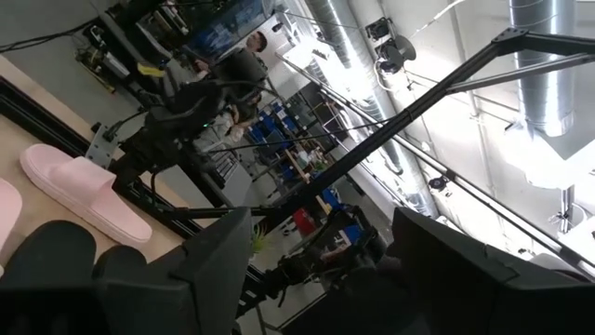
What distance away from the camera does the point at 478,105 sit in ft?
10.79

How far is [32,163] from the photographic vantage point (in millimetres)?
486

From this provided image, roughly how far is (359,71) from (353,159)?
4.22m

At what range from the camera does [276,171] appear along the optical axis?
4.83m

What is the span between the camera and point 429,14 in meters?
3.13

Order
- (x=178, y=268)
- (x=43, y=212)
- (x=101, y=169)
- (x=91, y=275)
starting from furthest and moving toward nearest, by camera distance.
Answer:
(x=101, y=169)
(x=43, y=212)
(x=91, y=275)
(x=178, y=268)

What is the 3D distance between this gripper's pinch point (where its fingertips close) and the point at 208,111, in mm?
450

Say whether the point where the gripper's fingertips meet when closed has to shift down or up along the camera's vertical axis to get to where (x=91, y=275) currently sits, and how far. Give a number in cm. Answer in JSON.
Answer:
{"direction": "down", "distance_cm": 11.1}

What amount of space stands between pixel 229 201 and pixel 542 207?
3805 millimetres

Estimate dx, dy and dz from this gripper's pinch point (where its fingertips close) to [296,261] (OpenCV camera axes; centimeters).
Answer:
(-2.3, 28.2, 88.2)

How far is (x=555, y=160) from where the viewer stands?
2338mm

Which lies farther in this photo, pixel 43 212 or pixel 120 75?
pixel 120 75

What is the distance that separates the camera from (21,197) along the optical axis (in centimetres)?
44.3

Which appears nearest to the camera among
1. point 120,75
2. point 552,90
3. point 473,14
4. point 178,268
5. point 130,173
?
point 178,268

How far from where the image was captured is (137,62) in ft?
3.13

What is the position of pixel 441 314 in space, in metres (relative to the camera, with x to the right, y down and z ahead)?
(0.038, 0.038, 0.080)

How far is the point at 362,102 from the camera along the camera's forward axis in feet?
16.43

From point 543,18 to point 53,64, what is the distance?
343.7 centimetres

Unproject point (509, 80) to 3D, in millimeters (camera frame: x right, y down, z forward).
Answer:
(541, -233, 771)

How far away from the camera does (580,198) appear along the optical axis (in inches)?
115.72

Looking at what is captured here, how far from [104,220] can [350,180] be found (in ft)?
16.01

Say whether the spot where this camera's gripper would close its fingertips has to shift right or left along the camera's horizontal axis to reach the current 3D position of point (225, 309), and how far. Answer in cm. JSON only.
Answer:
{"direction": "left", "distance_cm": 3.0}

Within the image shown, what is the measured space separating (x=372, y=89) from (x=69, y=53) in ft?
12.69

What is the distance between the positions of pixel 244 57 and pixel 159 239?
445mm

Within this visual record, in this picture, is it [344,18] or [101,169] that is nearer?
[101,169]

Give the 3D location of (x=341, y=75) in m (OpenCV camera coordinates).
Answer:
(0.697, -1.579, 5.028)

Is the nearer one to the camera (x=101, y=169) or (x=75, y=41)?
(x=101, y=169)
